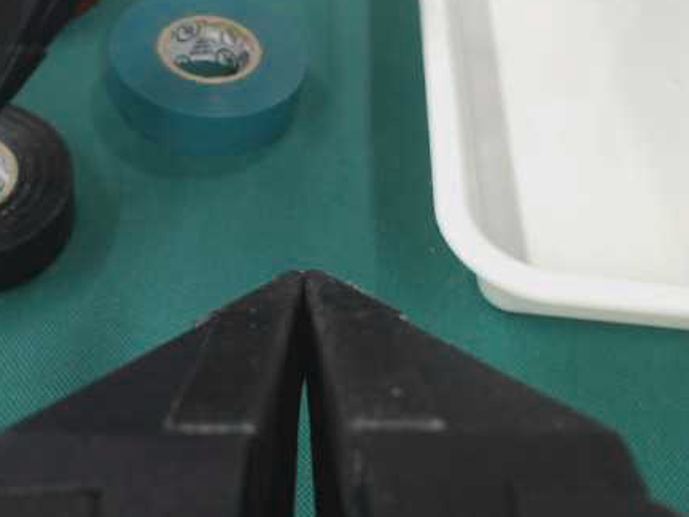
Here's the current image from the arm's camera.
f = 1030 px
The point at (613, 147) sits 40 cm from the camera.
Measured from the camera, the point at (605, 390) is 32 cm away.
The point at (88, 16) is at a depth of 40 cm.
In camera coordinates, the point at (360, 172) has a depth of 37 cm.
